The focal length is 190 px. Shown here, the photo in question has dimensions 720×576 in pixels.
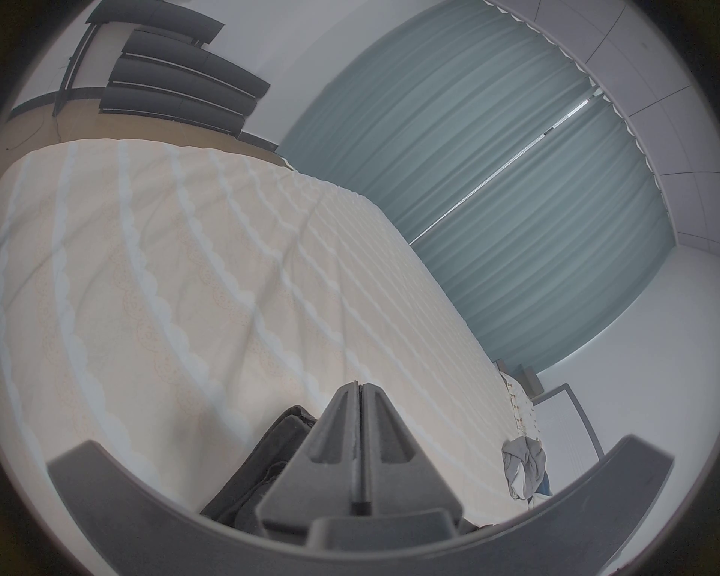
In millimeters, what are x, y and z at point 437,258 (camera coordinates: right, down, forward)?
(601, -228, 1443)

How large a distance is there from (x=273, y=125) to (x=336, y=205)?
1.803m

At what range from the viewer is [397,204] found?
1439mm

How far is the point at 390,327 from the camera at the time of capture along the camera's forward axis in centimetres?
37.4

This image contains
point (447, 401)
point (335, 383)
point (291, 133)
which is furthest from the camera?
point (291, 133)

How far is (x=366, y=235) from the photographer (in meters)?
0.618

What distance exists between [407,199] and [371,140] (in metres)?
0.594

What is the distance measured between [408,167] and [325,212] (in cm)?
120.9

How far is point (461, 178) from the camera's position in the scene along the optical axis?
1212 mm

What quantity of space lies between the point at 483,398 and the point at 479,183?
1.372 metres

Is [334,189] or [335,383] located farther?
[334,189]

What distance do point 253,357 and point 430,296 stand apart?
0.742 m

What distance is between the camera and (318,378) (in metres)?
0.192

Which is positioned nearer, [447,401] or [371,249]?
[447,401]

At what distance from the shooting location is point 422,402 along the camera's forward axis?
0.989 feet

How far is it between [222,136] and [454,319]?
221.7 centimetres

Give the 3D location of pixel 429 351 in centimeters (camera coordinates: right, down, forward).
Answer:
(17.0, 15.6, 44.7)

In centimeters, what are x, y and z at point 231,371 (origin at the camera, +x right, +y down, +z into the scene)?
(-10.4, 6.8, 13.4)

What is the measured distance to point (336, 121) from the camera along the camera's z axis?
139.8 cm

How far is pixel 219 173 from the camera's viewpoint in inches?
9.48

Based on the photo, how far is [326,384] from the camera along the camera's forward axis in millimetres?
195

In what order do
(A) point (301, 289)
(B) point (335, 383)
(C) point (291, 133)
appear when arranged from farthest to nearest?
1. (C) point (291, 133)
2. (A) point (301, 289)
3. (B) point (335, 383)

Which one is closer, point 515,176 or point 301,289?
point 301,289
